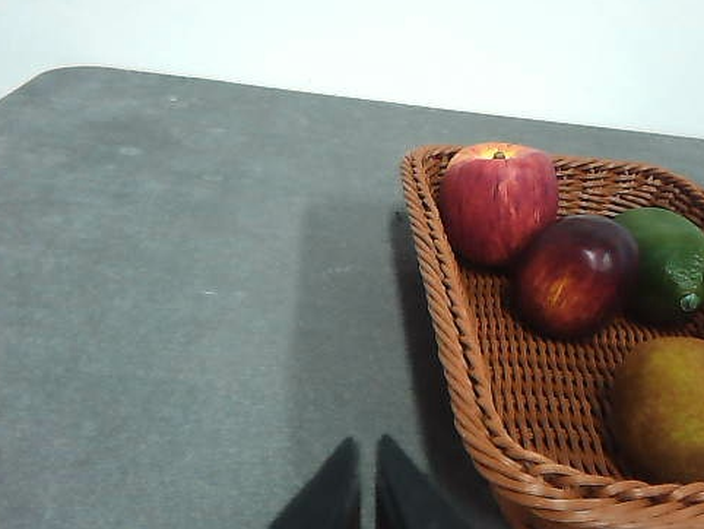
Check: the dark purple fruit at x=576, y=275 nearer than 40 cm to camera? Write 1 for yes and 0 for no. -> 1
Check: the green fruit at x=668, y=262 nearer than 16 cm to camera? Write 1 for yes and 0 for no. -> 0
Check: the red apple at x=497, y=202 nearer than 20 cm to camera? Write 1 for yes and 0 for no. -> 0
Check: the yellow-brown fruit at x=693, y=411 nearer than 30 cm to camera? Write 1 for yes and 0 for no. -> 1
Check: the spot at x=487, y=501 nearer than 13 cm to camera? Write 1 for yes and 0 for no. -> 0
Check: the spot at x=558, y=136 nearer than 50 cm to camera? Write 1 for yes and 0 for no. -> 0
